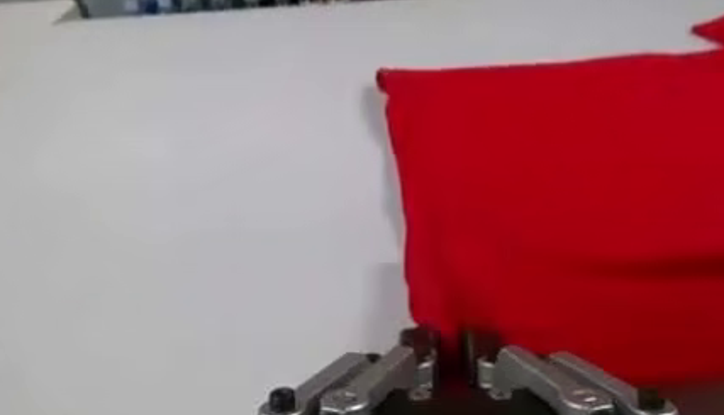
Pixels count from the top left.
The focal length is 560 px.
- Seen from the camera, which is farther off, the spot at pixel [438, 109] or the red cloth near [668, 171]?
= spot at pixel [438, 109]
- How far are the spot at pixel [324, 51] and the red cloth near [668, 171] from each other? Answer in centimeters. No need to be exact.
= 34
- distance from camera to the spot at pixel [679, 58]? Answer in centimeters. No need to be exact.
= 47
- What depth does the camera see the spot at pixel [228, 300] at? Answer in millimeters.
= 322
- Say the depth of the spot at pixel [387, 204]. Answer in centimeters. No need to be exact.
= 37
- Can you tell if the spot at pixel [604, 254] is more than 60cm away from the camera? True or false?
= False
